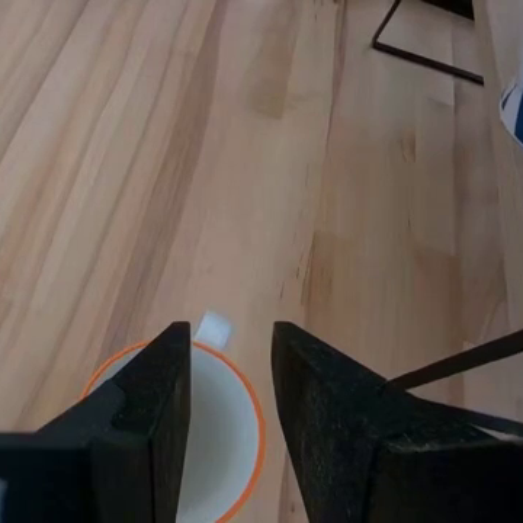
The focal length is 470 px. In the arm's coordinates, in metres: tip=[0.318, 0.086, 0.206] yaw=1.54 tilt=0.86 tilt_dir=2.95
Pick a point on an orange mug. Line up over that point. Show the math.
Orange mug: at (223, 435)
Going straight down, the gripper lands at: (150, 459)
Error right in the image: about 0.024 m
Error up in the image: about 0.000 m
Image right, in the arm's axes = (cos(yaw), sin(yaw)) = (cos(1.54), sin(1.54)) = (0.031, 1.000)
Image up, in the arm's axes = (-sin(yaw), cos(yaw)) = (-1.000, 0.031)
Move = error right * image right + error up * image up = 0.024 * (0.031, 1.000) + 0.000 * (-1.000, 0.031) = (0.001, 0.024) m
Target = tip + move = (0.318, 0.086) + (0.001, 0.024) = (0.319, 0.110) m
Length of the move = sqrt(0.001^2 + 0.024^2) = 0.024 m
Lined up already (within 0.02 m)? 0.024 >= 0.02, so no
